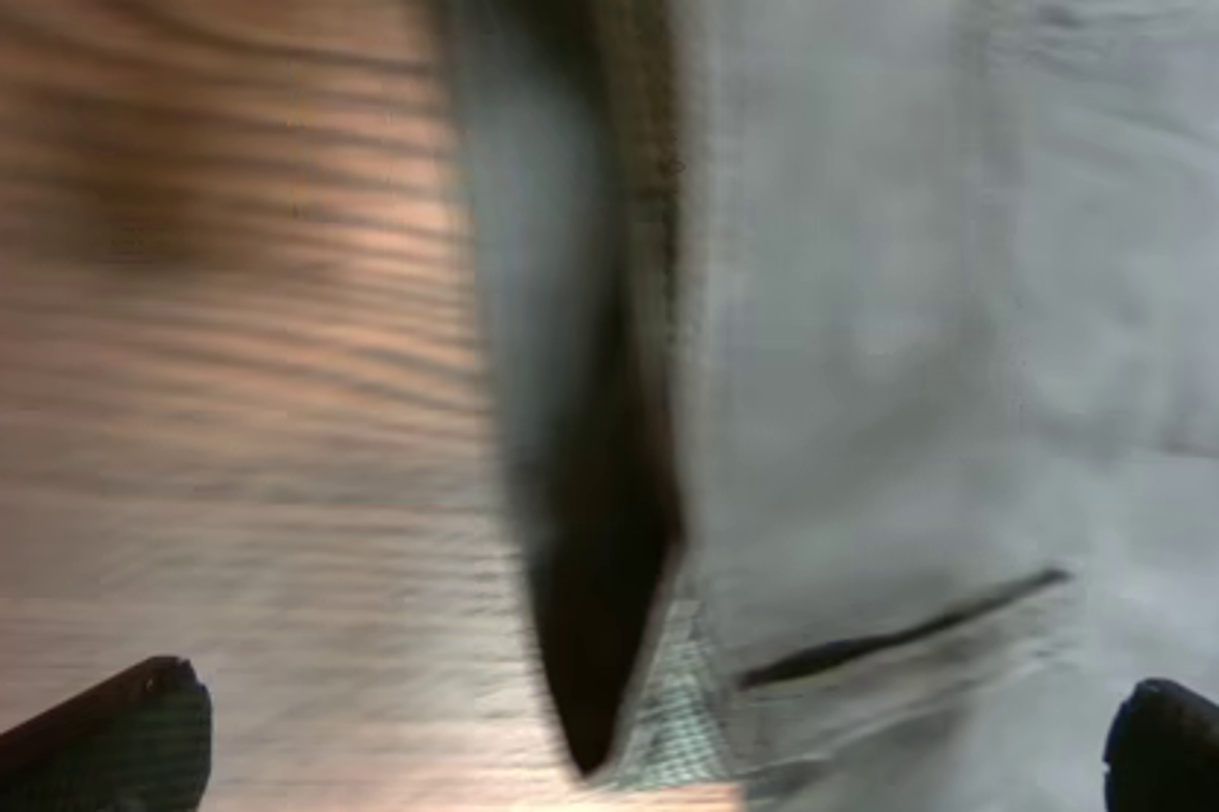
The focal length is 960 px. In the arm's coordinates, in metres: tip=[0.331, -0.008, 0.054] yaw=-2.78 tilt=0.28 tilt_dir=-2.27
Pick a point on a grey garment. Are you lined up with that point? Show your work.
Grey garment: pixel (1135, 414)
Spot straight below the gripper: (562, 455)
Error right in the picture ≈ 0.113 m
Error up in the picture ≈ -0.002 m
Picture right, in the arm's axes = (cos(yaw), sin(yaw)) = (cos(-2.78), sin(-2.78)) = (-0.935, -0.354)
Picture up, in the arm's axes = (-sin(yaw), cos(yaw)) = (0.354, -0.935)
Move = error right × picture right + error up × picture up = 0.113 × (-0.935, -0.354) + (-0.002) × (0.354, -0.935) = (-0.106, -0.038) m
New position = tip + move = (0.331, -0.008) + (-0.106, -0.038) = (0.225, -0.046) m
Distance to move = √((-0.106)² + (-0.038)²) = 0.113 m
Lined up (within 0.02 m)? 0.113 ≥ 0.02, so no
